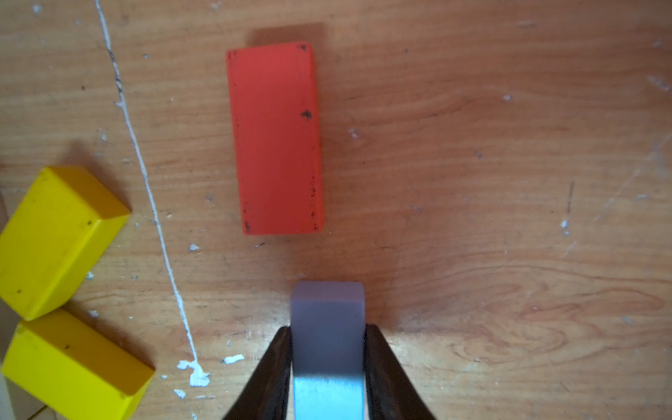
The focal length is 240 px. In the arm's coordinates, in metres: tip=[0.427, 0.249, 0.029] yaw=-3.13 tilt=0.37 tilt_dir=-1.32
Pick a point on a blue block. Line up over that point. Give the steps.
Blue block: pixel (327, 301)
Going straight down, the gripper lands at: (330, 338)
Offset right in the image ≈ 0.000 m
Offset up in the image ≈ 0.018 m
Image right, in the arm's axes = (cos(yaw), sin(yaw)) = (cos(-3.13), sin(-3.13)) = (-1.000, -0.012)
Image up, in the arm's axes = (-sin(yaw), cos(yaw)) = (0.012, -1.000)
Move = offset right × image right + offset up × image up = 0.000 × (-1.000, -0.012) + 0.018 × (0.012, -1.000) = (0.000, -0.018) m
Goal = tip + move = (0.427, 0.249) + (0.000, -0.018) = (0.427, 0.231) m
Length of the move = √(0.000² + (-0.018)²) = 0.018 m
Already lined up (within 0.02 m)? 0.018 < 0.02, so yes
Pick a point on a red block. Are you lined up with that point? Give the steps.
Red block: pixel (277, 137)
Going straight down, the gripper lands at: (330, 338)
Offset right in the image ≈ -0.018 m
Offset up in the image ≈ 0.073 m
Image right, in the arm's axes = (cos(yaw), sin(yaw)) = (cos(-3.13), sin(-3.13)) = (-1.000, -0.012)
Image up, in the arm's axes = (-sin(yaw), cos(yaw)) = (0.012, -1.000)
Move = offset right × image right + offset up × image up = -0.018 × (-1.000, -0.012) + 0.073 × (0.012, -1.000) = (0.019, -0.073) m
Goal = tip + move = (0.427, 0.249) + (0.019, -0.073) = (0.446, 0.176) m
Length of the move = √(0.019² + (-0.073)²) = 0.075 m
Lined up (within 0.02 m)? 0.075 ≥ 0.02, so no
